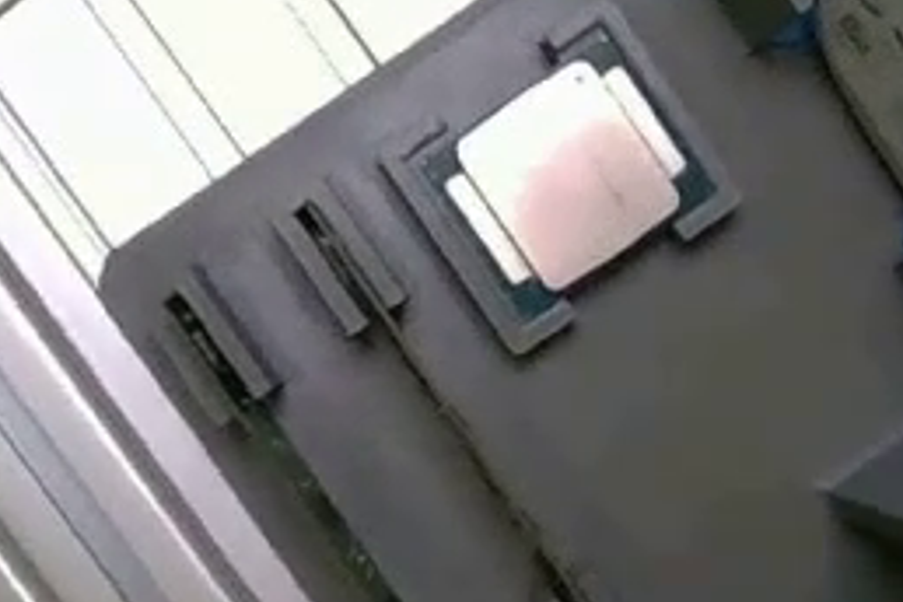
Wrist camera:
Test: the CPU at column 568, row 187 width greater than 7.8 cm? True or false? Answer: False
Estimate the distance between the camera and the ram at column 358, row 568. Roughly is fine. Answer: Approximately 33 cm
